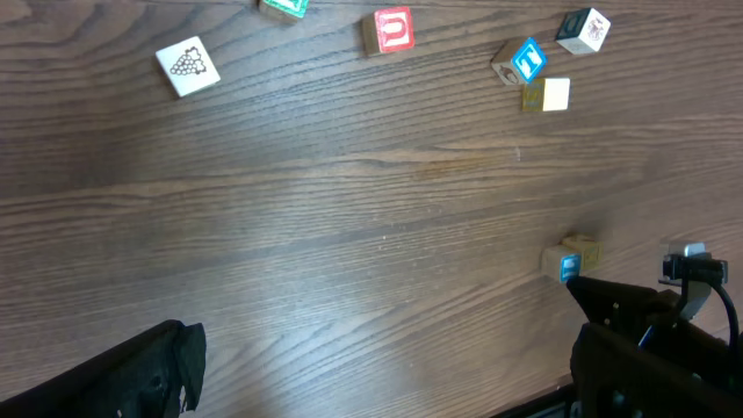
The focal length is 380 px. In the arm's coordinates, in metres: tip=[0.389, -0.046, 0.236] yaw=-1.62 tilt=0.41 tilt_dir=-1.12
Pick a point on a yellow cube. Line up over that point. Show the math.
Yellow cube: pixel (548, 91)
Going straight down, the gripper lands at: (267, 179)
Offset right in the image: about 0.261 m
Offset up in the image: about 0.076 m
Image right, in the arm's axes = (cos(yaw), sin(yaw)) = (cos(-1.62), sin(-1.62)) = (-0.049, -0.999)
Image up, in the arm's axes = (-sin(yaw), cos(yaw)) = (0.999, -0.049)
Move = offset right * image right + offset up * image up = 0.261 * (-0.049, -0.999) + 0.076 * (0.999, -0.049) = (0.063, -0.264) m
Goal = tip + move = (0.389, -0.046) + (0.063, -0.264) = (0.452, -0.310) m
Length of the move = sqrt(0.063^2 + (-0.264)^2) = 0.271 m
Lined up to begin with (within 0.02 m)? 0.271 >= 0.02, so no
